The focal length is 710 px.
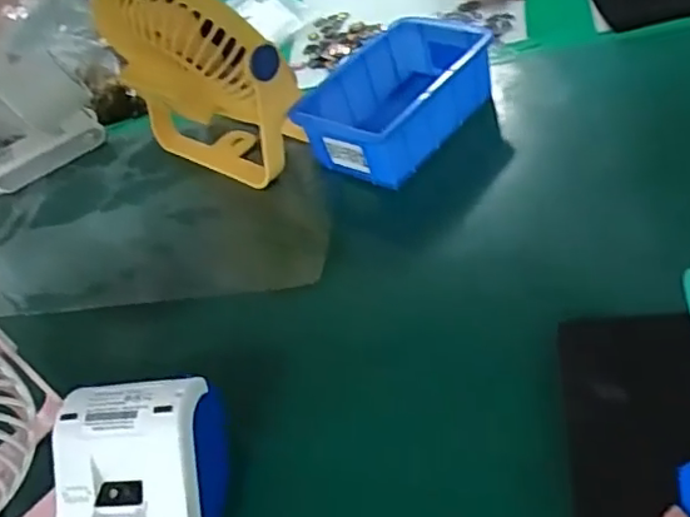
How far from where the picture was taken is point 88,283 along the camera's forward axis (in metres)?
0.543

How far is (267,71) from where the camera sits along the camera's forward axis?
0.513m

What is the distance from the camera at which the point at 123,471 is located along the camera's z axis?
14.03 inches

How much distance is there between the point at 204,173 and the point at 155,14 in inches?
5.23

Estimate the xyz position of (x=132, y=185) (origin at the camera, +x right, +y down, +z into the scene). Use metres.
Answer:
(-0.185, -0.063, 0.618)

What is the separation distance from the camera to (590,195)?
2.125 ft

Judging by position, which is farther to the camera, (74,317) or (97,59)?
(97,59)

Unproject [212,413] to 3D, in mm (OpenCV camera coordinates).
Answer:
(-69, 81, 371)

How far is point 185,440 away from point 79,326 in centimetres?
14.5

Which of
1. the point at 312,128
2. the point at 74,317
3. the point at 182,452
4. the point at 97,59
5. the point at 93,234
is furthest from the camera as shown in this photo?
the point at 97,59

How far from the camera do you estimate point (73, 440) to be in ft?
1.200

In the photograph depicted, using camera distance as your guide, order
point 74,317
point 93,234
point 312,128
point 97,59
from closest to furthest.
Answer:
1. point 74,317
2. point 312,128
3. point 93,234
4. point 97,59

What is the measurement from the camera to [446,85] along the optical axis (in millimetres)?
520

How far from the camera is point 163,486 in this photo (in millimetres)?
346

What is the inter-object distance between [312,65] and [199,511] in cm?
48.7

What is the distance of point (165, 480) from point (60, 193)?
39.2 centimetres

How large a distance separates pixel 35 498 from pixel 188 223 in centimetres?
23.4

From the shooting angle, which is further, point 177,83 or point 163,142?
point 163,142

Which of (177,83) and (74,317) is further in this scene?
(177,83)

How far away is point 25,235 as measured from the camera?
0.606 metres

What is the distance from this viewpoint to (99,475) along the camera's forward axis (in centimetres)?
35.9

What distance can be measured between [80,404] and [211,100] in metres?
0.270

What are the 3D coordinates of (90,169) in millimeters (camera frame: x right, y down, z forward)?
(-238, -83, 667)
